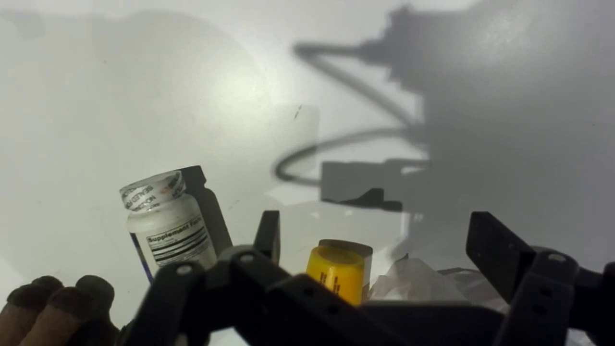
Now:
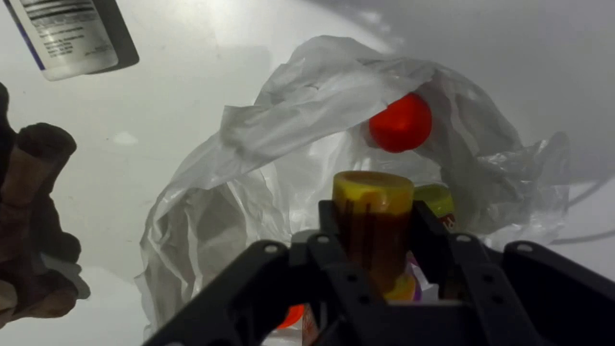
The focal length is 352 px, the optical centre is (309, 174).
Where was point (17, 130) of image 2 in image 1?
[119, 326]
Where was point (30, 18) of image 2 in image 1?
[156, 259]
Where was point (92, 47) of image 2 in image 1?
hidden
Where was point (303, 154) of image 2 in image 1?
out of view
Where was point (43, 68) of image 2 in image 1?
hidden
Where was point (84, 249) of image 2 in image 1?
out of view
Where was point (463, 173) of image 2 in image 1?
out of view
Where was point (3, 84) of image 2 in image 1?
[111, 285]
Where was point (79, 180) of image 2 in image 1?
out of view
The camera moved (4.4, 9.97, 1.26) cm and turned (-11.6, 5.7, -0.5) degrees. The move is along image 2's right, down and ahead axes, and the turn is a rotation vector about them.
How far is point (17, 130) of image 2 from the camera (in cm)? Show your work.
In image 1: (119, 326)
Lens distortion: small
Without the rotation = (119, 326) rotated by (11.6, -5.7, 0.5) degrees = (84, 252)
Shift in y = 252 - 130 = 122 px
Pixels from centre = 252 - 174 = 78 px
Depth = (focal length * move down - pixels from centre * move ahead) / shift = (352 * 9.97 - 78 * 1.26) / 122 = (3509.44 - 98.28) / 122 = 3411.16 / 122 = 28.0 cm
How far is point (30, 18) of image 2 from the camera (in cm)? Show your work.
In image 1: (156, 259)
Lens distortion: small
Without the rotation = (156, 259) rotated by (11.6, -5.7, 0.5) degrees = (117, 187)
Shift in y = 187 - 18 = 169 px
Pixels from centre = 187 - 174 = 13 px
Depth = (focal length * move down - pixels from centre * move ahead) / shift = (352 * 9.97 - 13 * 1.26) / 169 = (3509.44 - 16.38) / 169 = 3493.06 / 169 = 20.7 cm
